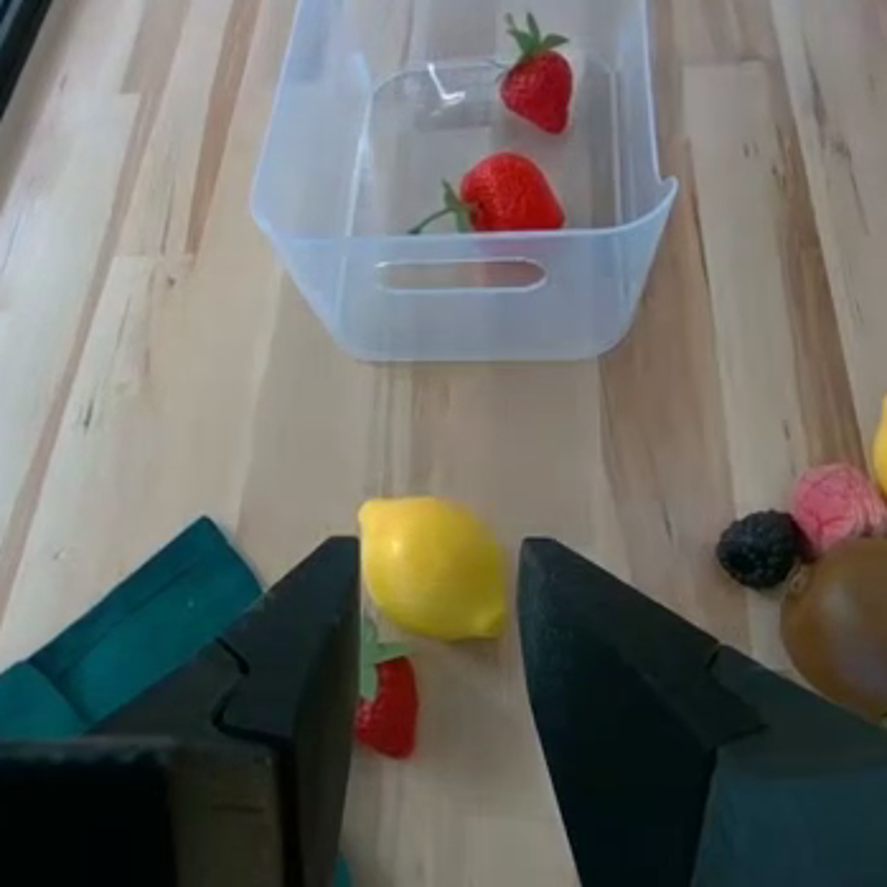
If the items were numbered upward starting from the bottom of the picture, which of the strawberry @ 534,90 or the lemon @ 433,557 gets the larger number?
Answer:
The strawberry.
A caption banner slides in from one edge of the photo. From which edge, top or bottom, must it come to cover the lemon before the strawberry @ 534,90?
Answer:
Bottom.
